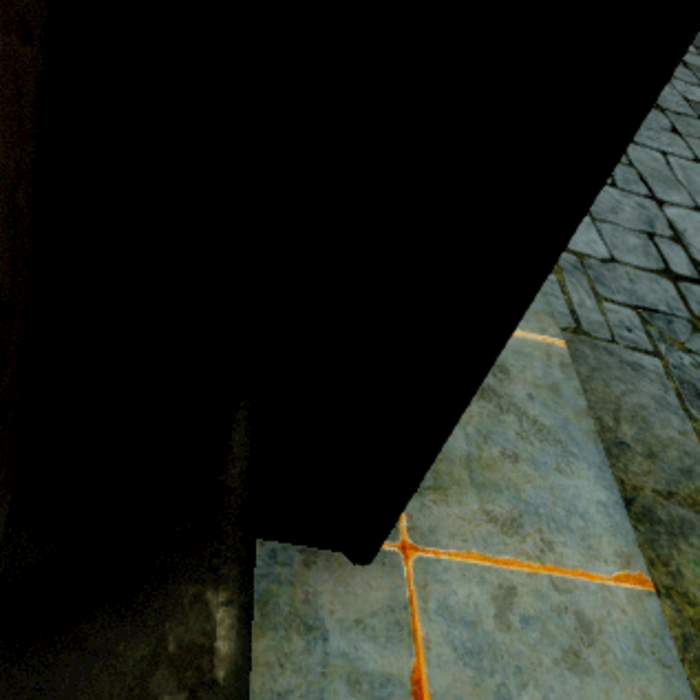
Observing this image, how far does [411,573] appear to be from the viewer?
2.33 meters

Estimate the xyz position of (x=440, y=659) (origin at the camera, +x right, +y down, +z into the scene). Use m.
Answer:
(0.25, 0.88, 2.18)

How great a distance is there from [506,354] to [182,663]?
2.35 m

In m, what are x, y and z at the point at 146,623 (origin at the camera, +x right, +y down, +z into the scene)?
(-0.31, 0.40, 1.07)

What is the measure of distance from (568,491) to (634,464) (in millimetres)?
850

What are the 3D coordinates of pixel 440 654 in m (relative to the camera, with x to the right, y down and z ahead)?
(0.25, 0.87, 2.19)

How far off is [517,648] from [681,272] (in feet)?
11.0

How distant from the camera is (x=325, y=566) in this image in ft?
7.30

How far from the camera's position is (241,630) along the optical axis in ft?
3.71

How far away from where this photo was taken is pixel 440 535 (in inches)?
96.7

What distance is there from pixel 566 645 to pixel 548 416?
93 centimetres

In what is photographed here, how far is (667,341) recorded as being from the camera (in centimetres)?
425

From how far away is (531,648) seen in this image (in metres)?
2.32

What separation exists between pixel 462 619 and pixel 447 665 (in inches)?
6.2

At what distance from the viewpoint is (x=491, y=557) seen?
248 cm

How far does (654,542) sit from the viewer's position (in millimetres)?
3208

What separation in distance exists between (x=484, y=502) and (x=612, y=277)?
243 centimetres

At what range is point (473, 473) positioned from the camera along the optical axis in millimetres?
2678
